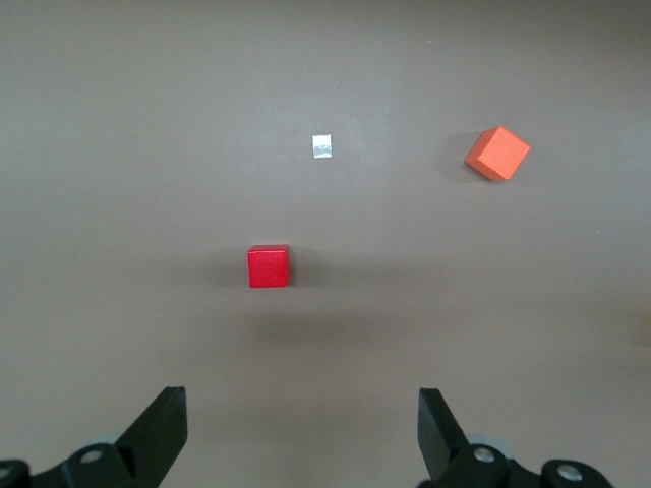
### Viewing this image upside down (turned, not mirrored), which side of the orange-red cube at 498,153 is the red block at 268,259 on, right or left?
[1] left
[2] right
2

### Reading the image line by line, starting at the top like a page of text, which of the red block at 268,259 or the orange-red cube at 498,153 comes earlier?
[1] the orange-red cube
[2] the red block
1

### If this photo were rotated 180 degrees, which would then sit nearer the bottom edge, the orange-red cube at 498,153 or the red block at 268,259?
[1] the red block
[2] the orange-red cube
2

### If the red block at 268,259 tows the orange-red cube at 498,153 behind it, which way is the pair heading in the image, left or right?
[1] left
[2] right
1

